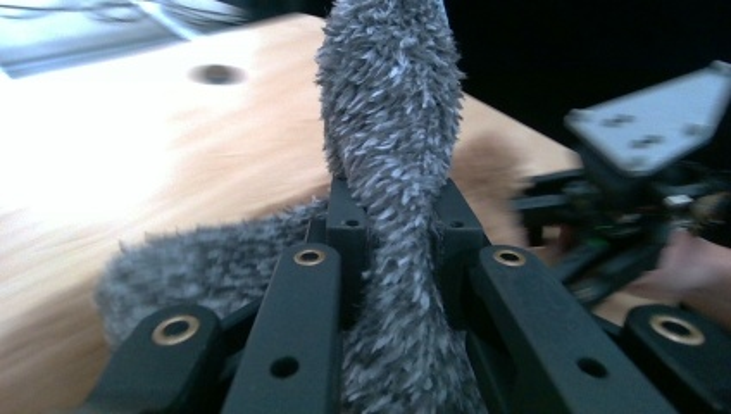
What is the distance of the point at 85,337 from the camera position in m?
0.22

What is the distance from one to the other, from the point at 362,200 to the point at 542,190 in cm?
21.4

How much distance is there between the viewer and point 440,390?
7.4 cm

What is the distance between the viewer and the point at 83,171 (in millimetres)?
303

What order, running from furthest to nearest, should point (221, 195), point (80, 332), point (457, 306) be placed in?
point (221, 195), point (80, 332), point (457, 306)

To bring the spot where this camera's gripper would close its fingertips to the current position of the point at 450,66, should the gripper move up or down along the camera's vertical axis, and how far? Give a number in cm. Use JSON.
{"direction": "up", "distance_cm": 4.6}

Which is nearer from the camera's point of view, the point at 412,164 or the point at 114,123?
the point at 412,164

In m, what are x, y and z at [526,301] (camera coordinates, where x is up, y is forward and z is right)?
(-0.016, 0.063, 0.027)

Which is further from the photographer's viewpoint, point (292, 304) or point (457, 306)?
point (457, 306)

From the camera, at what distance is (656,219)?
7.91 inches

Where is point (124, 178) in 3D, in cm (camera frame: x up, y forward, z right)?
(2.4, 30.7, -19.9)

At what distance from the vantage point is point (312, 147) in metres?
0.38

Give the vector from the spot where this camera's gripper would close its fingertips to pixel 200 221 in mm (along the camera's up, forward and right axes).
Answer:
(-4, 179, -139)

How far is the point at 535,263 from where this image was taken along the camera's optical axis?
0.07m

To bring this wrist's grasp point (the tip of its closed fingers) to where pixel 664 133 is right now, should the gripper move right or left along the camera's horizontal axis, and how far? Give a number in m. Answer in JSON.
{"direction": "right", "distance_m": 0.145}

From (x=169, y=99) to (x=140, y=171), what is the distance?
11.3 centimetres

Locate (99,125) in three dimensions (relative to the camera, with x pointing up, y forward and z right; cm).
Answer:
(7.6, 34.3, -24.7)

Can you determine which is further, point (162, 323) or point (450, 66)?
point (450, 66)

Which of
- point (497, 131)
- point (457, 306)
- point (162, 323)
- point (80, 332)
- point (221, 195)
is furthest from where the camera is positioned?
point (497, 131)

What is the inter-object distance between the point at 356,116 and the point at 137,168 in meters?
0.29

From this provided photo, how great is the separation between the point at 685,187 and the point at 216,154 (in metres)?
0.34

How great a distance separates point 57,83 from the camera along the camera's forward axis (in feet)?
1.22

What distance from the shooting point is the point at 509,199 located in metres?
0.39

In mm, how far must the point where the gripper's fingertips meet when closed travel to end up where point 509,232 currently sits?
270

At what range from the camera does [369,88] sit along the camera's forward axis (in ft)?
0.33

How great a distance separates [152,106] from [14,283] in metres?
0.21

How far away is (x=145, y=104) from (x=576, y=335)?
430 millimetres
